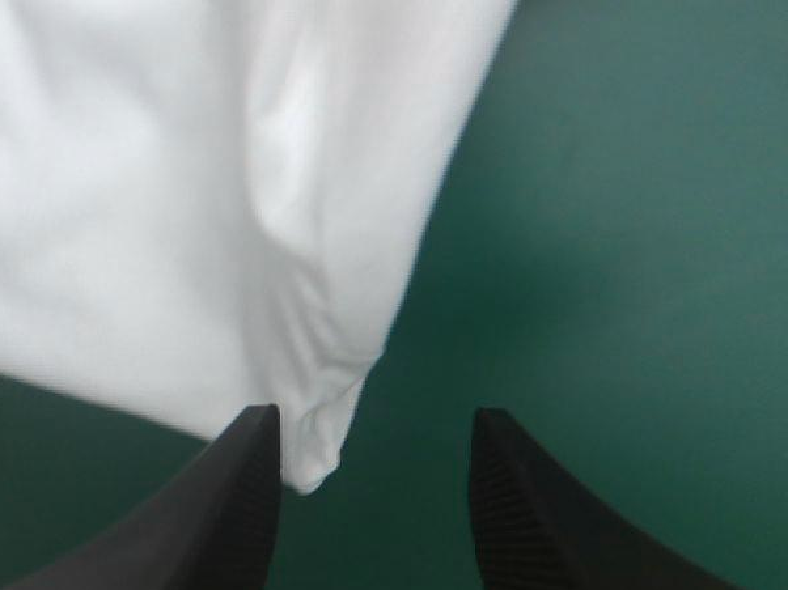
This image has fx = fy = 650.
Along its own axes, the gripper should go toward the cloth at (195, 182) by 50 mm left and 35 mm up.
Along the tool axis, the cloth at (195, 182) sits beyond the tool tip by 78 mm.
